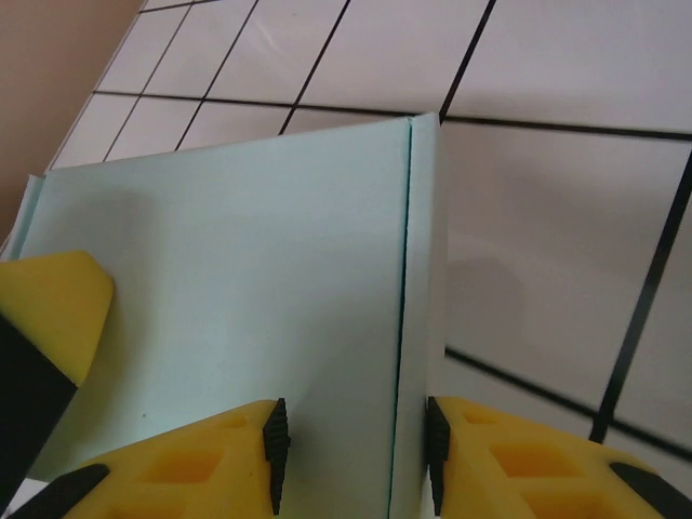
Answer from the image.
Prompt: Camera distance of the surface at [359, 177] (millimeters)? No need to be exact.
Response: 111

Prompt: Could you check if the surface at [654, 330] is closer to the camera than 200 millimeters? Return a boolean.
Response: true

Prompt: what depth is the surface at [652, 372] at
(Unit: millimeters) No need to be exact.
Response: 128

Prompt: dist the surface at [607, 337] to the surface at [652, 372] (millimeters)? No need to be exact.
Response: 15

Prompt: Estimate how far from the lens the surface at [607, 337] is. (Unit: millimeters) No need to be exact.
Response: 137

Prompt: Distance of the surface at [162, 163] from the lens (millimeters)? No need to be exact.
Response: 139

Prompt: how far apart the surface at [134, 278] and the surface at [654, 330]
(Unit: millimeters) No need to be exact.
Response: 162

